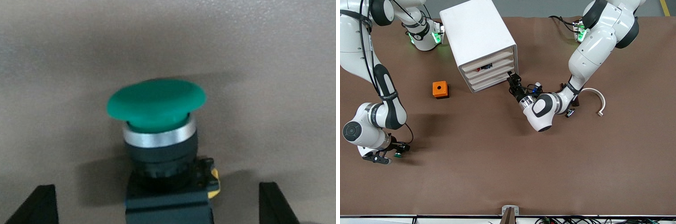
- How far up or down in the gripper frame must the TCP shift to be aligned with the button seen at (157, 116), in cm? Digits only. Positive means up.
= 4.4
